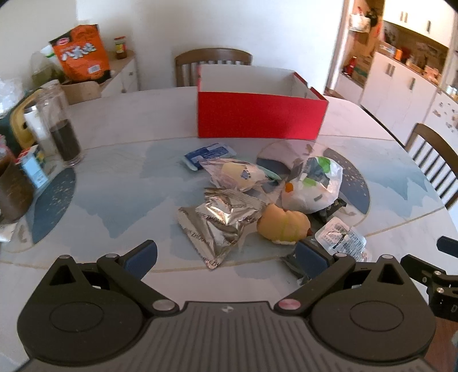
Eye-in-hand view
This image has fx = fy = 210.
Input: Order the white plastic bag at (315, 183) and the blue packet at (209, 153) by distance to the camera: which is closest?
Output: the white plastic bag
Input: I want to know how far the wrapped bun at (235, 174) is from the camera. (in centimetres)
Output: 31.1 cm
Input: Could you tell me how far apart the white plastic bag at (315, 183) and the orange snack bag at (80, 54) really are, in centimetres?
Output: 80.8 cm
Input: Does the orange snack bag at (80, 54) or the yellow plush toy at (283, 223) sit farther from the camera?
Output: the orange snack bag
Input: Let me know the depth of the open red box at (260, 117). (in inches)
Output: 16.5 in
